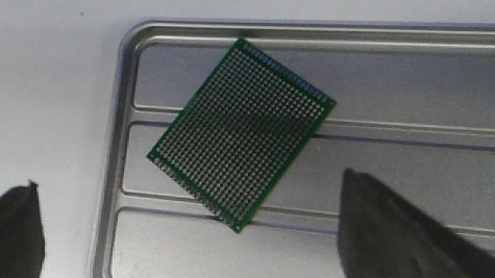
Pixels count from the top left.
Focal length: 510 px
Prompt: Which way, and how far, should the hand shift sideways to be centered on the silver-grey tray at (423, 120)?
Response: Best guess: 11.0cm right.

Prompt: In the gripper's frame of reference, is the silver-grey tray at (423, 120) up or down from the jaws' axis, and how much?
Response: Move 3.3cm down.

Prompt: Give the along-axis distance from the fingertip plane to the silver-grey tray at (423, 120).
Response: 12.3cm ahead.

